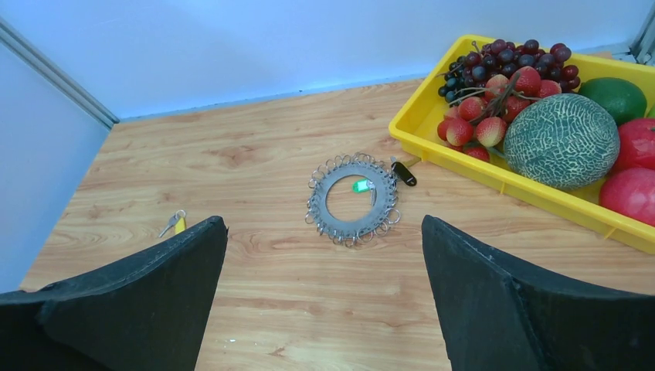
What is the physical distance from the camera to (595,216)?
373 mm

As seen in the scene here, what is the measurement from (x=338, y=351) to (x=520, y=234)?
0.937ft

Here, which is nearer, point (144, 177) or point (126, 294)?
point (126, 294)

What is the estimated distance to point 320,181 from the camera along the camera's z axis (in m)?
0.578

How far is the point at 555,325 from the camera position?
0.062 m

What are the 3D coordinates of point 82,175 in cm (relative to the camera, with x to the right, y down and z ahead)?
(-62.1, -2.2, 84.3)

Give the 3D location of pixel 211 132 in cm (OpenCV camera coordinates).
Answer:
(-25.5, -11.6, 74.8)

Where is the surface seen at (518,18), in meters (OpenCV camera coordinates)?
(0.327, -0.278, 0.551)

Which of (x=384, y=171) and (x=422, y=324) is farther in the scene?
(x=384, y=171)

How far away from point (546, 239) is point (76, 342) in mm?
497

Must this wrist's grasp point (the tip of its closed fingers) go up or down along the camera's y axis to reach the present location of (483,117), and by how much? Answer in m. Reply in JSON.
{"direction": "up", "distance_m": 0.112}

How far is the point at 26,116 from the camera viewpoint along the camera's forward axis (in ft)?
2.417

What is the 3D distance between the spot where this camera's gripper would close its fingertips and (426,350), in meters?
0.337

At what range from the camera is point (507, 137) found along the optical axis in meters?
0.433

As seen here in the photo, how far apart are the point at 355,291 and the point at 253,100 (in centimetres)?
50.0

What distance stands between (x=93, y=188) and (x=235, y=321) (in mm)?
526

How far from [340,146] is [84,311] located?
563mm

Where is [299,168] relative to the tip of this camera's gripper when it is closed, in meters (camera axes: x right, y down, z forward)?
(-0.040, -0.045, 0.463)

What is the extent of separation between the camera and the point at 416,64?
0.651 m

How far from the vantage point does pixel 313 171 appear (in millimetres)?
601

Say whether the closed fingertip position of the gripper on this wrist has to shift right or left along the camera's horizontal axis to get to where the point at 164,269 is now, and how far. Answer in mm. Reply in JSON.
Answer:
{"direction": "left", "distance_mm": 40}

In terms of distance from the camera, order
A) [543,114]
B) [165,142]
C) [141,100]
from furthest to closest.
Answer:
[141,100] > [165,142] > [543,114]

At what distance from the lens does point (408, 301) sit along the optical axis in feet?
1.427

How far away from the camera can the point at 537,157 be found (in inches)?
15.43

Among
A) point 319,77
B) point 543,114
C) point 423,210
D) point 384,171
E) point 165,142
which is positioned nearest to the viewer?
point 543,114

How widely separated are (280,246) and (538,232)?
37.0 centimetres

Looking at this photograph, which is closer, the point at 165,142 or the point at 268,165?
the point at 268,165
